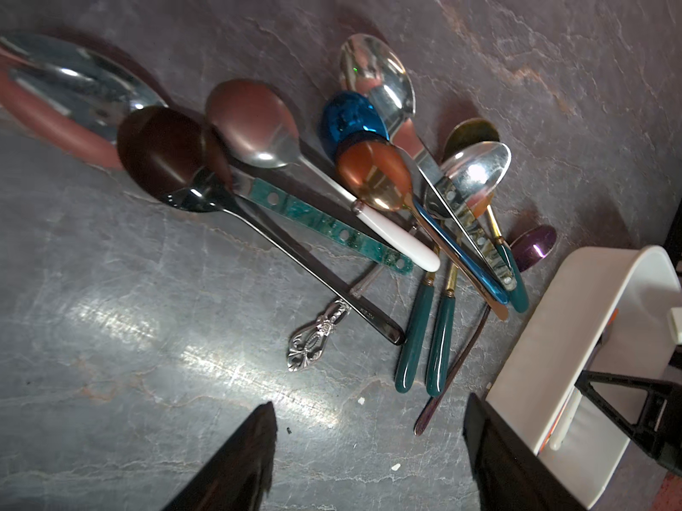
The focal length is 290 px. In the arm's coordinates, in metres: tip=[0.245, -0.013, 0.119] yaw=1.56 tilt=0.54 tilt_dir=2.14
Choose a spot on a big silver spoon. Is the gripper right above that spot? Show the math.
Big silver spoon: at (172, 156)
Spot straight below the gripper: (300, 307)
Error right in the picture ≈ -0.059 m
Error up in the picture ≈ 0.084 m
Picture right, in the arm's axes = (cos(yaw), sin(yaw)) = (cos(1.56), sin(1.56)) = (0.011, 1.000)
Picture up, in the arm's axes = (-sin(yaw), cos(yaw)) = (-1.000, 0.011)
Move = error right * picture right + error up * picture up = -0.059 * (0.011, 1.000) + 0.084 * (-1.000, 0.011) = (-0.085, -0.058) m
Goal = tip + move = (0.245, -0.013) + (-0.085, -0.058) = (0.160, -0.071) m
Length of the move = sqrt((-0.085)^2 + (-0.058)^2) = 0.103 m
Lined up (within 0.02 m)? 0.103 >= 0.02, so no
